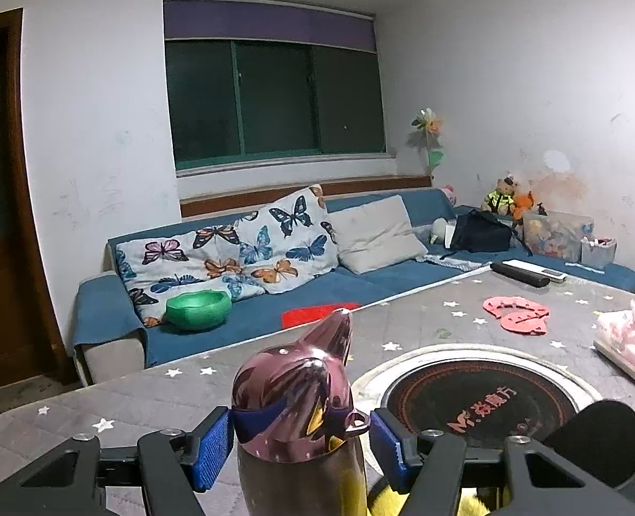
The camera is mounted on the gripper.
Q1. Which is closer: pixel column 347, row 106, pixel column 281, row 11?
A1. Pixel column 281, row 11.

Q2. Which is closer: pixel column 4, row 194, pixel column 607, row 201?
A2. Pixel column 4, row 194.

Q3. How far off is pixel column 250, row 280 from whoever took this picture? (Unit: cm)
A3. ~187 centimeters.

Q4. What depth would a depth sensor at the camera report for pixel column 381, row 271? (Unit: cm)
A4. ~208 centimeters.

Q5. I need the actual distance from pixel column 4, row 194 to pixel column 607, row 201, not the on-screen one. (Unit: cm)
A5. ~334 centimeters.

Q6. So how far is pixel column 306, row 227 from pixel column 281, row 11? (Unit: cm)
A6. ~194 centimeters.

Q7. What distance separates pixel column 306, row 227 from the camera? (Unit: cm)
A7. ~209 centimeters.

